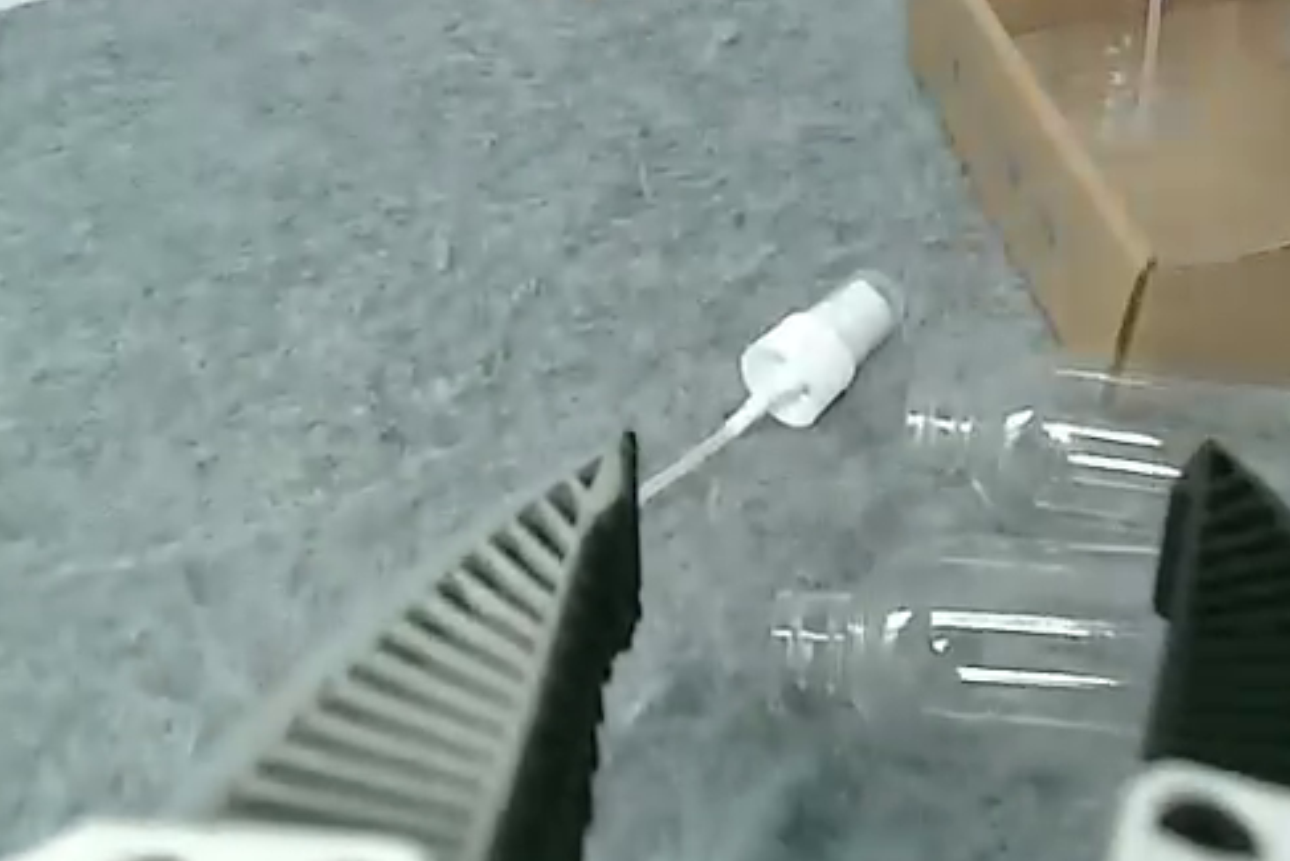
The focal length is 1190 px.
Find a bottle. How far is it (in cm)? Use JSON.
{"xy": [992, 634], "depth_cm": 22.9}
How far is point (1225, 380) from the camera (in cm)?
26.5
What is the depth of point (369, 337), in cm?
28.0
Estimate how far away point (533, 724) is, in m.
0.088
